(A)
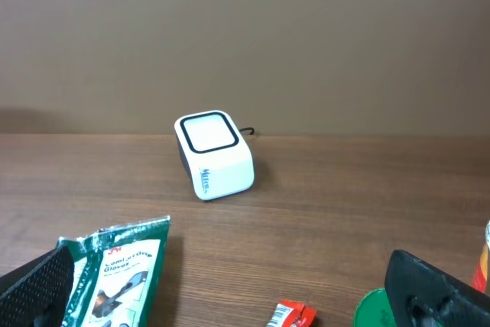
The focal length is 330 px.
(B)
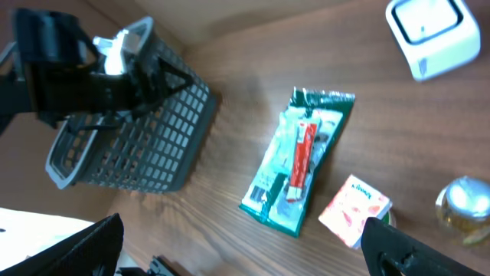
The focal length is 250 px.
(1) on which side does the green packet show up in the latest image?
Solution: Right
